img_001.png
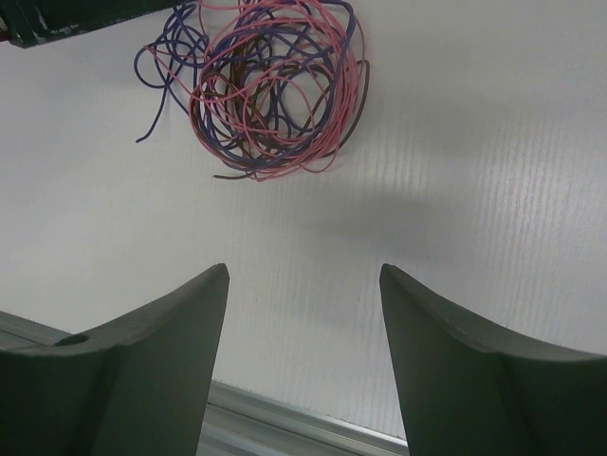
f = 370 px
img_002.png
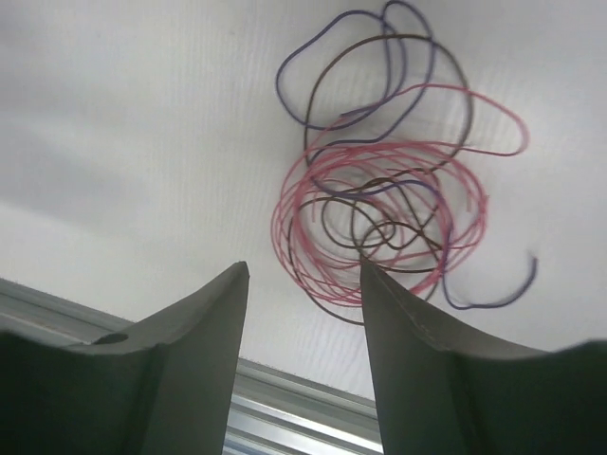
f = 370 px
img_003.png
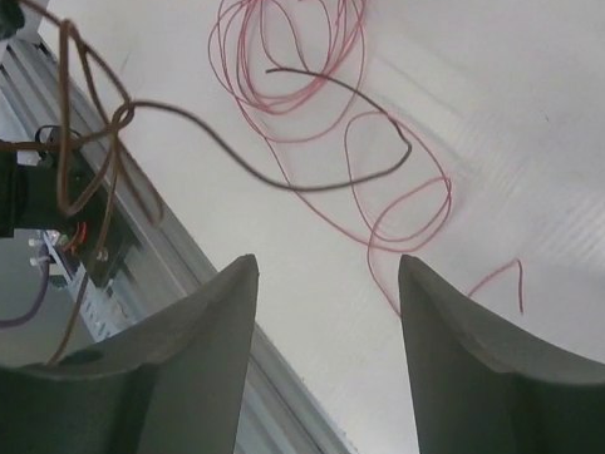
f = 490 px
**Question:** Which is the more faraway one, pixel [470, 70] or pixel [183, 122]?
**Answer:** pixel [183, 122]

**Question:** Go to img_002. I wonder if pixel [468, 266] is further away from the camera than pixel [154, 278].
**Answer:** No.

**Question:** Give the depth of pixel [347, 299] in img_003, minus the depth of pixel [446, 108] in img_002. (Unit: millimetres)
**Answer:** 116

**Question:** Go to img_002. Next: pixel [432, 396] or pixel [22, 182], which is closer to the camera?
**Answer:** pixel [432, 396]

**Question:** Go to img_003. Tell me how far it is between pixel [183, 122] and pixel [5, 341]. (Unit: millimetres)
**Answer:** 398

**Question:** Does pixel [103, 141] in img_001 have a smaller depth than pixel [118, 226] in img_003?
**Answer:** Yes.

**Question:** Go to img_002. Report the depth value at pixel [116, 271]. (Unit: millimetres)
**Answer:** 287

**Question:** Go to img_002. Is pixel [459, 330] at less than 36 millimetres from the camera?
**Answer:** No.

